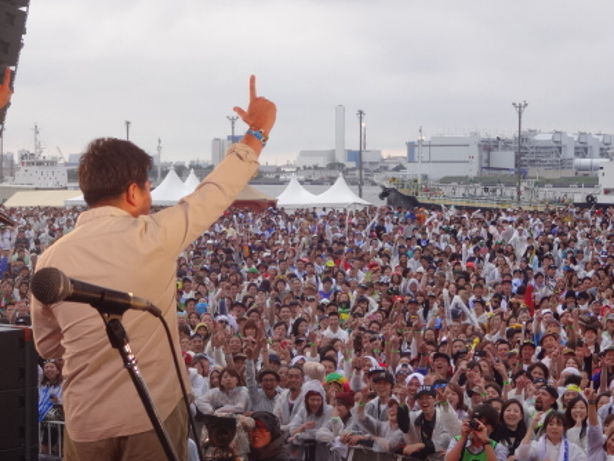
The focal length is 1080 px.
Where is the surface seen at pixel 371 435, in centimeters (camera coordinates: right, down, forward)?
(42, 132, 700)

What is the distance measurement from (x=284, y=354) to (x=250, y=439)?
3.85m

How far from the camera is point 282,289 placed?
15501 mm

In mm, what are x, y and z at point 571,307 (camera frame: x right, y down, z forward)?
(3151, 912, 12974)

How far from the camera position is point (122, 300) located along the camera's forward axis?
227 centimetres

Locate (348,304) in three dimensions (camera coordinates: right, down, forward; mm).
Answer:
(542, 968, 14210)

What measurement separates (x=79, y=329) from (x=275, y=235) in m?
24.5

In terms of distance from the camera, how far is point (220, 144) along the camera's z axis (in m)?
73.0

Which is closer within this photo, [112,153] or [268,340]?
[112,153]

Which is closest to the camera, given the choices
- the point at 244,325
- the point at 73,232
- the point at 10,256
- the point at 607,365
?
the point at 73,232

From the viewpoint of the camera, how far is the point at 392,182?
5301 centimetres

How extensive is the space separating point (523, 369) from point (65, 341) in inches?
268

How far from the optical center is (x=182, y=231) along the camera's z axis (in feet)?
8.44

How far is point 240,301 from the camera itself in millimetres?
15023

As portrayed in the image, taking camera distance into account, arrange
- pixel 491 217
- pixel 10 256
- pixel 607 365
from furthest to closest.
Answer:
pixel 491 217 > pixel 10 256 > pixel 607 365

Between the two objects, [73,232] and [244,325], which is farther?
[244,325]

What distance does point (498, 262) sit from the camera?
57.0ft

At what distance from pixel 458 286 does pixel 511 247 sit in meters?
6.53

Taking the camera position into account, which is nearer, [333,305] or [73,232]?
[73,232]

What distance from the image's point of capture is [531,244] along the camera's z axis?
2140 centimetres

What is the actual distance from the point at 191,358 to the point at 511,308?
5.08 m

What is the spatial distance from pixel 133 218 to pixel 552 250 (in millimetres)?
18485

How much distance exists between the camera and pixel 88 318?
2555 mm
